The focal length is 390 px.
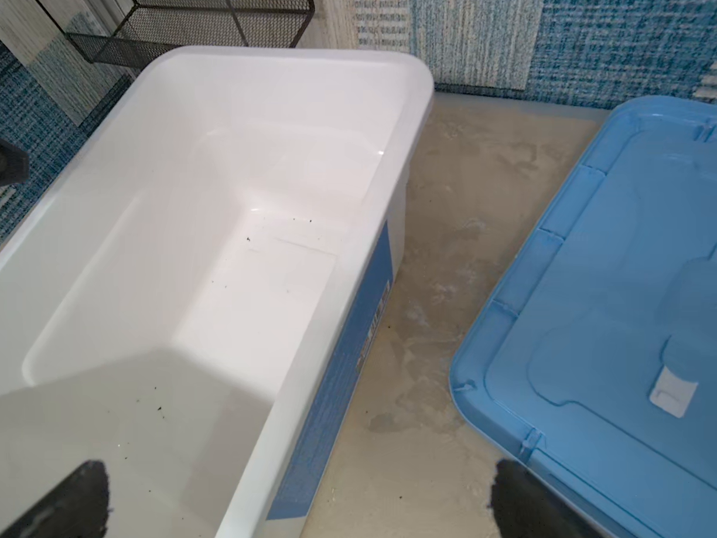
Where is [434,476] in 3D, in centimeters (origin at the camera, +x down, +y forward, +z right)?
(13.9, 29.8, 5.2)

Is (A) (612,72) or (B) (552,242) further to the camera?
(A) (612,72)

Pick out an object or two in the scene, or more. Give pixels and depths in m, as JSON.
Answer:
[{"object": "tub", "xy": [170, 256], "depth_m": 0.368}, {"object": "flat blue lid", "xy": [688, 342], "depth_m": 0.313}]

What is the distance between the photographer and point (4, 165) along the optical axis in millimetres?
190

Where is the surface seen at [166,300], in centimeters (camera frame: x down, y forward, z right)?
(3.0, 36.7, -19.0)

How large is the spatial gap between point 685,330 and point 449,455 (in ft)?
0.605

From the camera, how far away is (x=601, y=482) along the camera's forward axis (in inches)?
11.07

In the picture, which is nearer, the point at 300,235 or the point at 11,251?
the point at 11,251

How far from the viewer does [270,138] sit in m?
0.344

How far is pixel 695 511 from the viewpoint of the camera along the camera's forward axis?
10.62 inches

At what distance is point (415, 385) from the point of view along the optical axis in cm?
32.9

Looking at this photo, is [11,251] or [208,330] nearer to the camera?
[11,251]

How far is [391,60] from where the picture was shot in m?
0.247

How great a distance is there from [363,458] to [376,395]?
0.045 meters

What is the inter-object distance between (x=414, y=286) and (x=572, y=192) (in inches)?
6.10

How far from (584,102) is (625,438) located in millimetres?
323

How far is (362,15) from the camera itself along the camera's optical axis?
18.39 inches

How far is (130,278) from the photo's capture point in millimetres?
327
